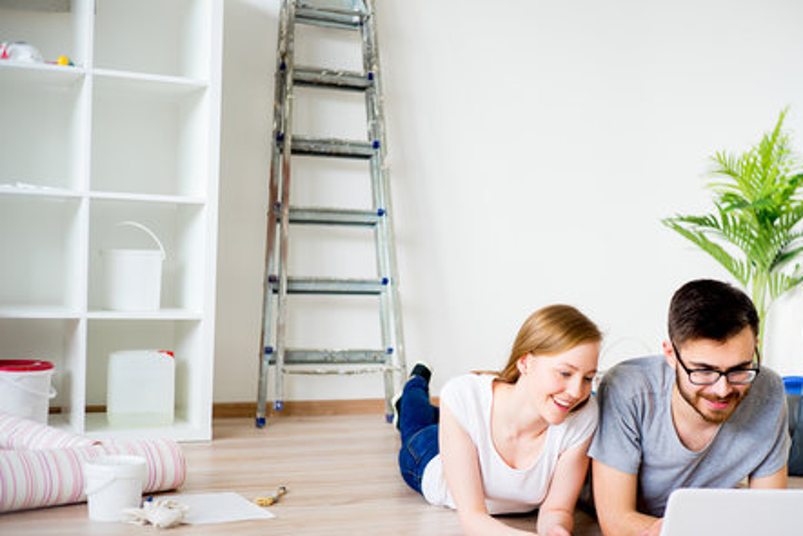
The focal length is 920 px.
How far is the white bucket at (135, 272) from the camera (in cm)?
310.2
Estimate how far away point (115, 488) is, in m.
2.090
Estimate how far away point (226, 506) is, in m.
2.227
